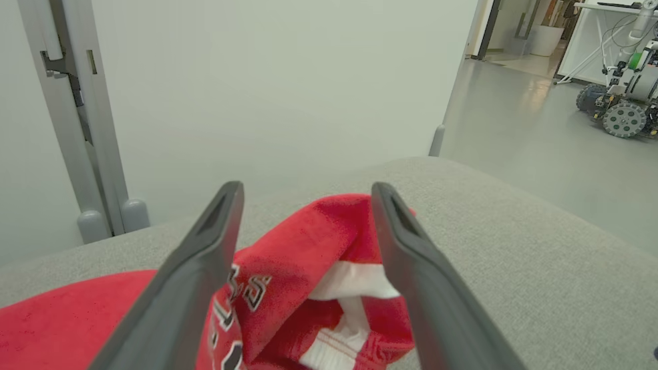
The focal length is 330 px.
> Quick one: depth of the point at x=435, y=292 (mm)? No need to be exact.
That's 71 millimeters.
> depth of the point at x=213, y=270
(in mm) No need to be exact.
The point at x=213, y=270 sits about 78 millimeters away.
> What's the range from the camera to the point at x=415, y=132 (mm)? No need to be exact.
1025 millimeters or so.
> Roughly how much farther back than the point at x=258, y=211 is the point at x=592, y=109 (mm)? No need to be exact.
The point at x=592, y=109 is farther by 1993 millimeters.
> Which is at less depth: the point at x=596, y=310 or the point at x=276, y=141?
the point at x=596, y=310
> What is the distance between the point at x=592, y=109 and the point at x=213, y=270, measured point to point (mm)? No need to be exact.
About 3014 millimeters.
